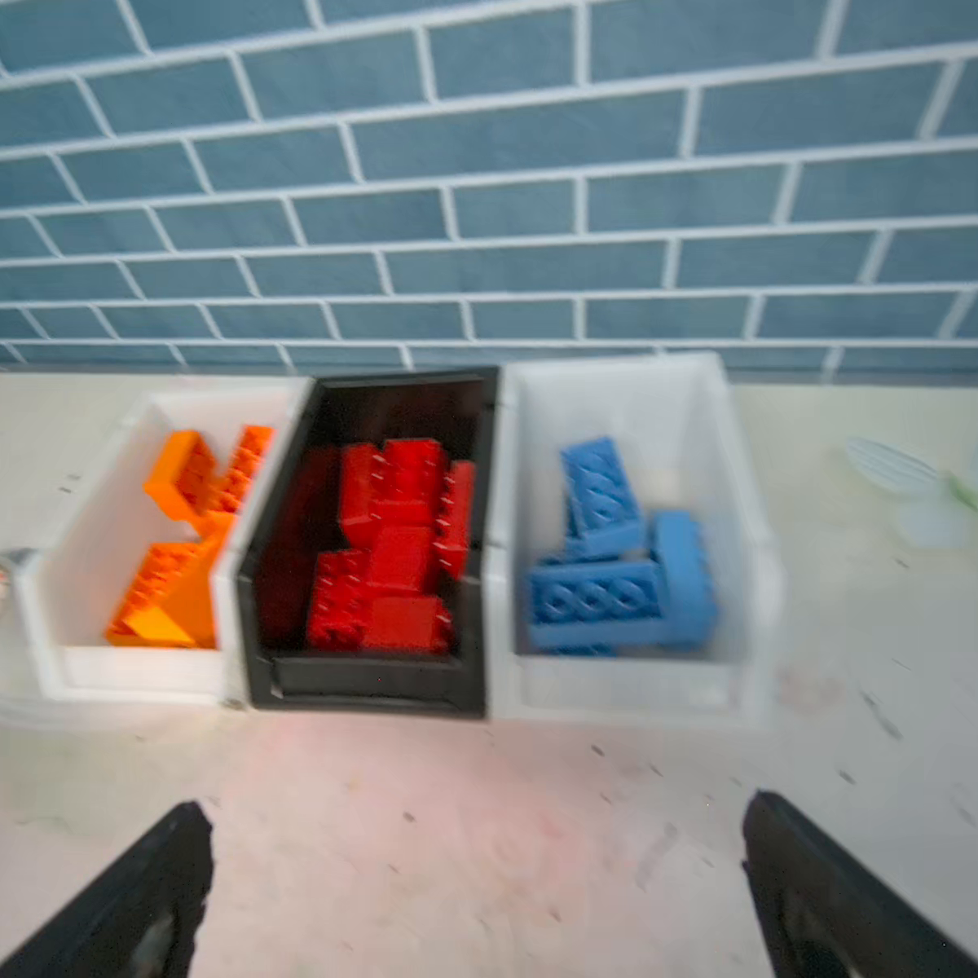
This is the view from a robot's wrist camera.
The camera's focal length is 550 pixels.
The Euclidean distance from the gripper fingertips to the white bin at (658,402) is 28.3 centimetres.
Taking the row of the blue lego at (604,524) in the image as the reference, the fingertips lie below it.
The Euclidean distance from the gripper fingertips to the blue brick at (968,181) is 42.6 centimetres.
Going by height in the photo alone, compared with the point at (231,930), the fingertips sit higher.
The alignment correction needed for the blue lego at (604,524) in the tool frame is 7.3 centimetres right and 5.0 centimetres down.
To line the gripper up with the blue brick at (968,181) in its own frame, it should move 28.6 centimetres right and 10.3 centimetres up.
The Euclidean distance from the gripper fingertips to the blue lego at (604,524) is 21.4 centimetres.
